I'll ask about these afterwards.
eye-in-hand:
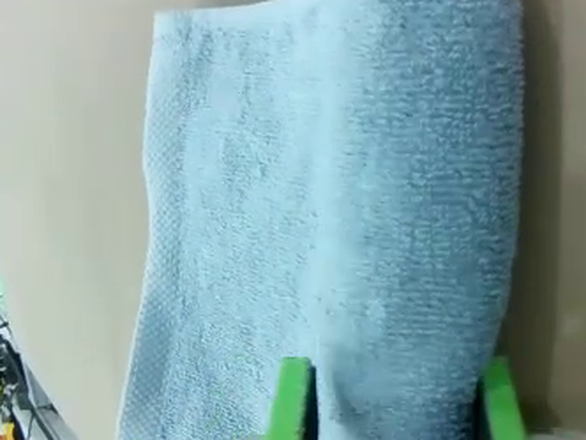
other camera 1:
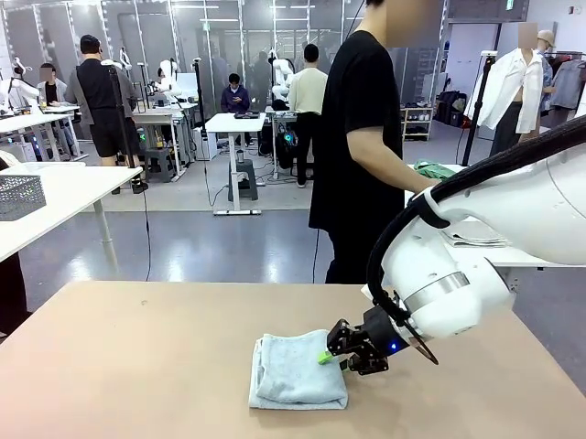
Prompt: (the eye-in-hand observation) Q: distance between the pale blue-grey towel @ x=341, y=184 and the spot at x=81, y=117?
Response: Estimated: 28.8 cm.

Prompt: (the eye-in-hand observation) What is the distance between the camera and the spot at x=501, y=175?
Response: The depth is 11.8 cm.

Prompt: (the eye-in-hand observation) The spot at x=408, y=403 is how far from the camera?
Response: 13.4 cm or so.

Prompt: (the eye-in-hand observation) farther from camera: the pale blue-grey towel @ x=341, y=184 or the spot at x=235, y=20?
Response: My answer is the spot at x=235, y=20.

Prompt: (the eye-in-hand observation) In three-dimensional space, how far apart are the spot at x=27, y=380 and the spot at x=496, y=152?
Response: Around 182.9 cm.

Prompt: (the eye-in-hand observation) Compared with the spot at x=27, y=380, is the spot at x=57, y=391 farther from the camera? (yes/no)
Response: No

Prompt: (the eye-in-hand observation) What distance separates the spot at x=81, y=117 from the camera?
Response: Roughly 37.9 cm.

